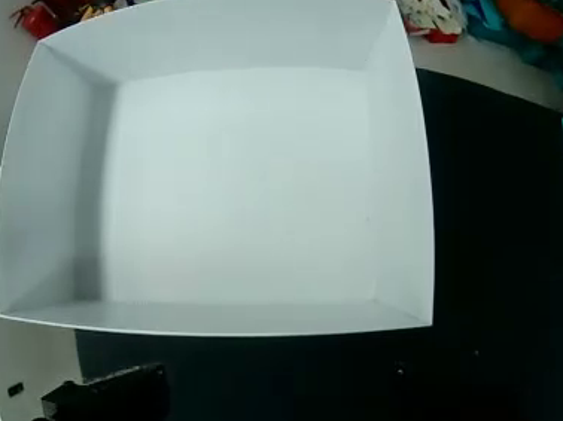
The distance between the camera and the spot at pixel (280, 119) comes out to 364 mm.
Along the camera's viewing axis, the spot at pixel (79, 136) is 347 mm out.
The distance between the camera and the spot at pixel (374, 204) comes out to 345 mm.
Relative to the spot at pixel (398, 268), the spot at pixel (94, 63) is further back by 50 mm.
The camera sees the spot at pixel (343, 88) at a depth of 371 mm.
